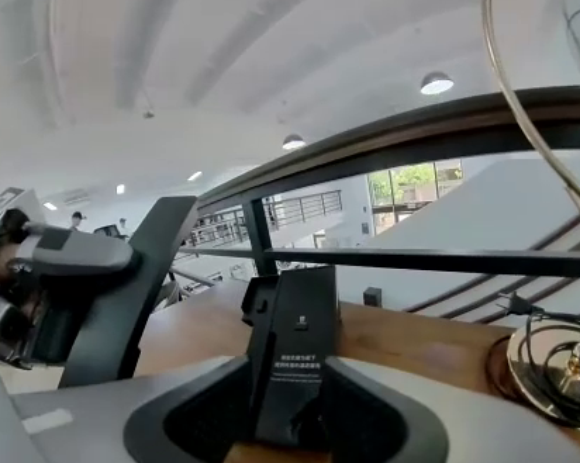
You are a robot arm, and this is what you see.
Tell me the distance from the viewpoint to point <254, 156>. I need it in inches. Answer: 204.9 inches
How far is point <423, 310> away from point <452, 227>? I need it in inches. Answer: 29.9 inches
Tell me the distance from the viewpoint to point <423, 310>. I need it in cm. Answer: 161.7 centimeters
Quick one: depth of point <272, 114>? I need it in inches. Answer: 207.6 inches
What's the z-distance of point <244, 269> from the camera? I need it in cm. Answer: 508.1 centimeters
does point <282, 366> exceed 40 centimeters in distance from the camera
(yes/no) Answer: No
